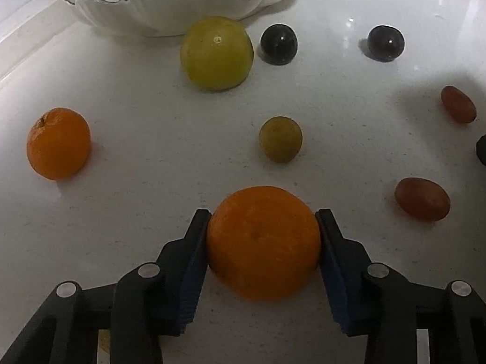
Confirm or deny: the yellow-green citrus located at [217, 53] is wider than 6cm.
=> No
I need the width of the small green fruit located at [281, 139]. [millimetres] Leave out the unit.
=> 22
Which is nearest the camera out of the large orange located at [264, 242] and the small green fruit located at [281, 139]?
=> large orange
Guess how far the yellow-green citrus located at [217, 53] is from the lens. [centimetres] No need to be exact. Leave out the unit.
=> 16
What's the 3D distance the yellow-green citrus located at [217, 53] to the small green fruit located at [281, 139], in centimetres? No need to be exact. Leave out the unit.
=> 7
